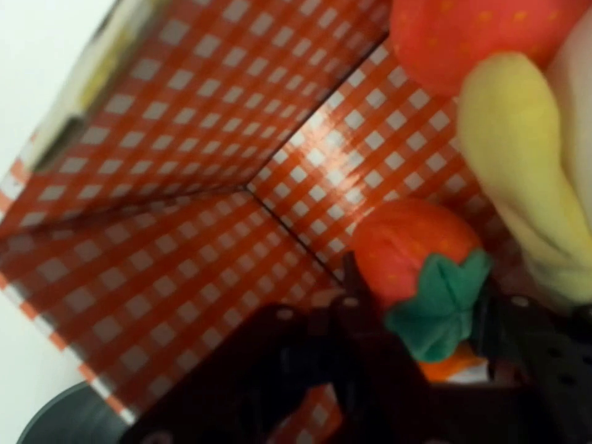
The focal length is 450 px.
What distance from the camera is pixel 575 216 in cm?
9.9

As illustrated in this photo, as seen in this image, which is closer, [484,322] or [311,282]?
[484,322]

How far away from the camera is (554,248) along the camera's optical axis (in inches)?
4.11

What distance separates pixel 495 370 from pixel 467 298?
0.023 m

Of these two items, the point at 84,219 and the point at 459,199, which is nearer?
the point at 84,219

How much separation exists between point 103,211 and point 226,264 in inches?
1.67

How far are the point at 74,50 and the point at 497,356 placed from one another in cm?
21.1

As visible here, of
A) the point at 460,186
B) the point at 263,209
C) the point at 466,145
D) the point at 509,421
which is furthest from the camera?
the point at 263,209

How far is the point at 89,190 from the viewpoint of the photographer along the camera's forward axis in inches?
4.60

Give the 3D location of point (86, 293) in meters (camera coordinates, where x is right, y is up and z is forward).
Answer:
(-0.051, -0.018, 0.115)

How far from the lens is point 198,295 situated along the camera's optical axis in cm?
13.8

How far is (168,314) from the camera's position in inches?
4.99

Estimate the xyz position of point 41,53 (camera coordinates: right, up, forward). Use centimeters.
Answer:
(-11.6, 7.7, 21.5)

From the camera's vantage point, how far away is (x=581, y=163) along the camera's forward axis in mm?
95

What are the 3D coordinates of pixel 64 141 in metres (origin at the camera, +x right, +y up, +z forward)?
(-0.047, 0.016, 0.095)

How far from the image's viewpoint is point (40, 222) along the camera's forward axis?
0.375 ft

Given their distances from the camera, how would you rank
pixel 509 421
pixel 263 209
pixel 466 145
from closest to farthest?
pixel 509 421 < pixel 466 145 < pixel 263 209

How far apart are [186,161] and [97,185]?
29 millimetres

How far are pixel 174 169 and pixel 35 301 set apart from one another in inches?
2.07

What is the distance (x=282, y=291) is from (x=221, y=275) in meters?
0.026

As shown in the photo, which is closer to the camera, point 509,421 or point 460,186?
point 509,421

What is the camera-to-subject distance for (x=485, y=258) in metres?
0.129

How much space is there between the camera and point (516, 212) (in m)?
0.103
